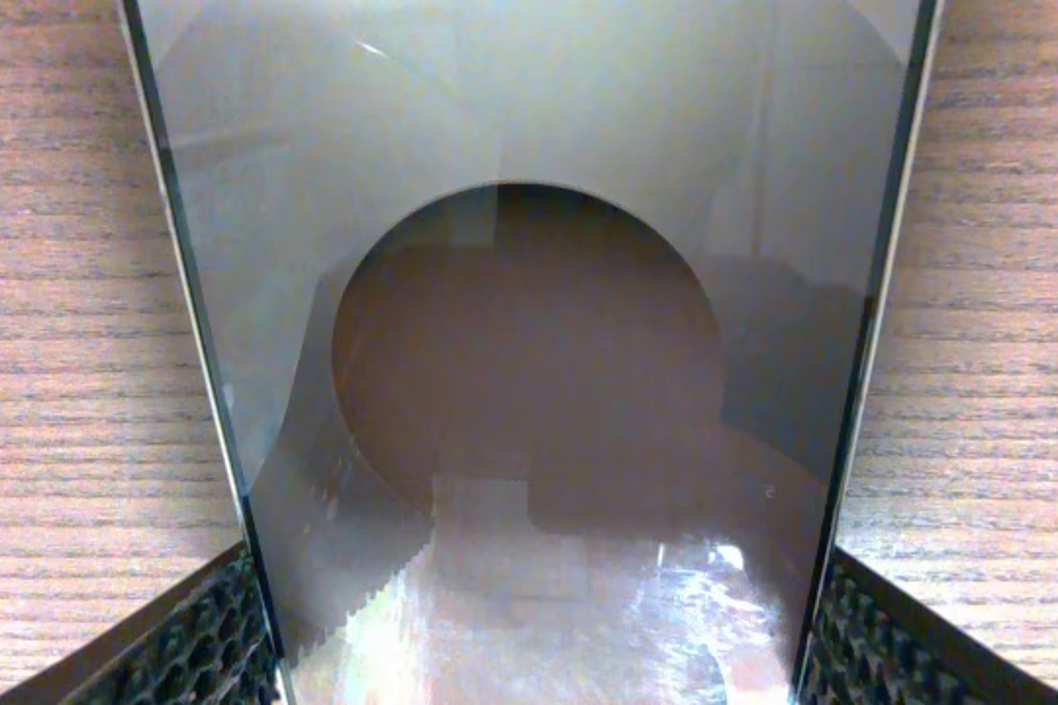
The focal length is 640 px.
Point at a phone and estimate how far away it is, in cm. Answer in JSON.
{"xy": [535, 208], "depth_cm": 6.7}
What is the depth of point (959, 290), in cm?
7.9
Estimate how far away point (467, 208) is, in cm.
6.7
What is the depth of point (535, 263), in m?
0.069
